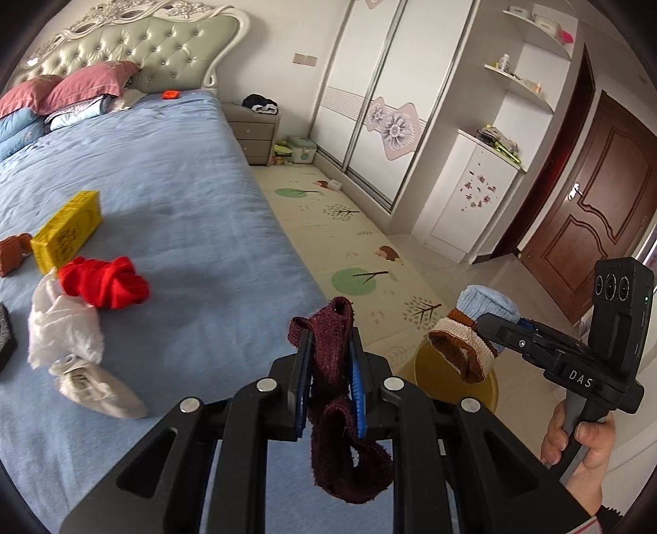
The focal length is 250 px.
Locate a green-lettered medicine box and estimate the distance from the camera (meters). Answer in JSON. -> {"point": null, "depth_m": null}
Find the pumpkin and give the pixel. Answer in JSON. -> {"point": null}
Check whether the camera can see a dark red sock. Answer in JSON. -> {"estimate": true}
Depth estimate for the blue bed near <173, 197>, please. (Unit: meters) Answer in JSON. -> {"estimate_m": 0.31}
